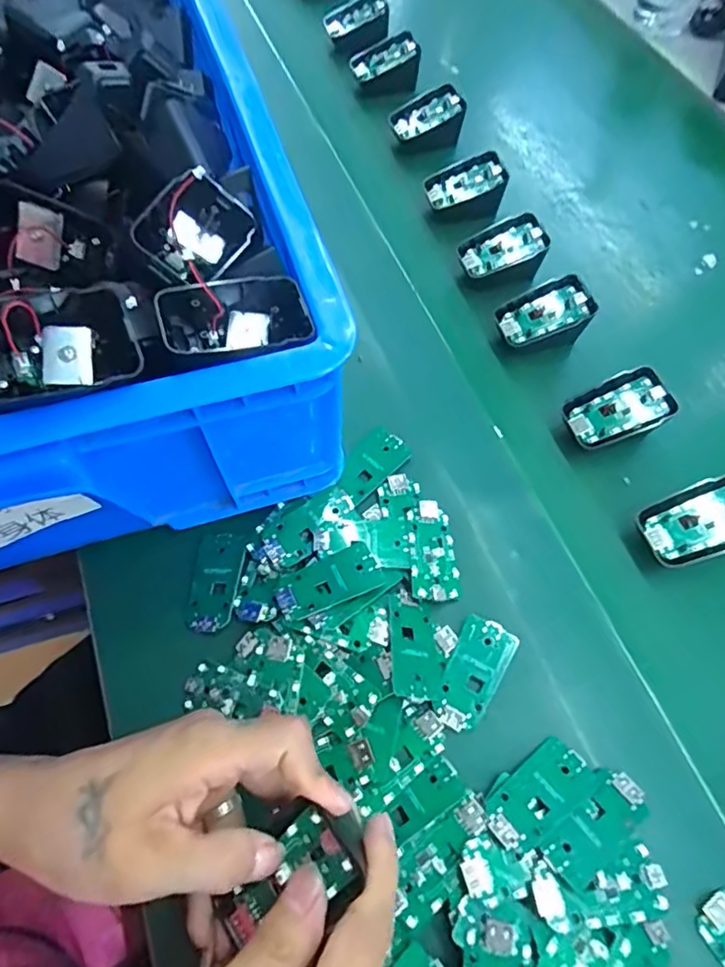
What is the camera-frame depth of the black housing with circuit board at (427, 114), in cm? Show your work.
Opposite edges: (393, 136), (466, 103)
Actual size across the view: about 7.8 cm
Apparent size = sqrt((466 - 393)^2 + (136 - 103)^2) = 80 px
Focal length: about 570 px
Depth = focal length * actual size / apparent size = 570 * 7.8 / 80 = 55.6 cm
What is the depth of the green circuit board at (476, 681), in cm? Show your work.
Opposite edges: (497, 623), (445, 726)
Actual size across the view: about 6.7 cm
Apparent size = sqrt((497 - 445)^2 + (726 - 623)^2) = 115 px
Depth = focal length * actual size / apparent size = 570 * 6.7 / 115 = 33.2 cm
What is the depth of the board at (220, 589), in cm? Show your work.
Opposite edges: (227, 532), (204, 634)
Actual size across the view: about 6.6 cm
Apparent size = sqrt((227 - 204)^2 + (634 - 532)^2) = 105 px
Depth = focal length * actual size / apparent size = 570 * 6.6 / 105 = 35.8 cm
